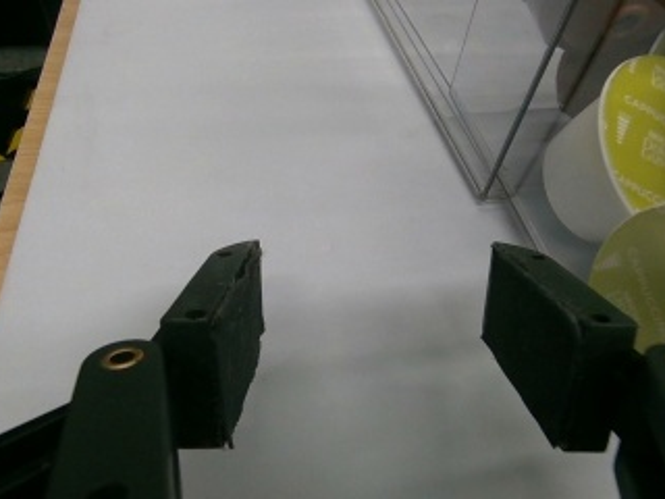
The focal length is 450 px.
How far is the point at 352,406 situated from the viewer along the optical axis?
158 millimetres

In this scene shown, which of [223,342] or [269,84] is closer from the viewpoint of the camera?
[223,342]

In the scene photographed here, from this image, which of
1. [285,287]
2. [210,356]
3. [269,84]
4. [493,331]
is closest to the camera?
[210,356]

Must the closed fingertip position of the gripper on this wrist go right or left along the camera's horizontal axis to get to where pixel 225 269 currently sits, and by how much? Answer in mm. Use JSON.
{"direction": "left", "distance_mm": 31}

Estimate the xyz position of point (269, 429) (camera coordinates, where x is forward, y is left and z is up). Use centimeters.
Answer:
(14.7, 2.1, -5.9)

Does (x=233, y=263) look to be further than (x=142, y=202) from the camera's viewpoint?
No

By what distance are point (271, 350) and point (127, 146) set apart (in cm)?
13.2

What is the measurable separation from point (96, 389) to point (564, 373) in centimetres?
7.9

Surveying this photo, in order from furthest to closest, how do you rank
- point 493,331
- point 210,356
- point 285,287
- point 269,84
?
point 269,84, point 285,287, point 493,331, point 210,356

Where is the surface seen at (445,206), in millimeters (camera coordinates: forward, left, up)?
(230, -58, 22)

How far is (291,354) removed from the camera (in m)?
0.168

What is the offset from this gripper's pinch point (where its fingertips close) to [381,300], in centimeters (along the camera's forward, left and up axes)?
(7.5, -1.1, -1.4)

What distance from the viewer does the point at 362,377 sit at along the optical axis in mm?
166

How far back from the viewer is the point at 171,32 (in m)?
0.294

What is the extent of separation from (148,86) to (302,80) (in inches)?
3.60

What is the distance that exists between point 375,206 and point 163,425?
17.7 cm

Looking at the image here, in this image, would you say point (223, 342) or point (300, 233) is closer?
point (223, 342)

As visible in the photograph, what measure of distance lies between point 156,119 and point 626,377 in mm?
235

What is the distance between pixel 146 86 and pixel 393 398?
0.704ft

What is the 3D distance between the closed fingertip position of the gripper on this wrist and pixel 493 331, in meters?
0.040

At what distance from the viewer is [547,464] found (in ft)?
0.495

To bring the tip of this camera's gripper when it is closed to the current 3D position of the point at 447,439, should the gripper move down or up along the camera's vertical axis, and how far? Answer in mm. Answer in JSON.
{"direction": "down", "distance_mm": 58}

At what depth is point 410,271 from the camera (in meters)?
0.200

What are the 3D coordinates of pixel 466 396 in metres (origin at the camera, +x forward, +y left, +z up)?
(0.166, -0.050, -0.054)

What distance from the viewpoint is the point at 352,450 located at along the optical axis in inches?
5.88

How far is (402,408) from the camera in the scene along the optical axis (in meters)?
0.160

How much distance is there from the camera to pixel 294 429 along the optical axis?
15.0 cm
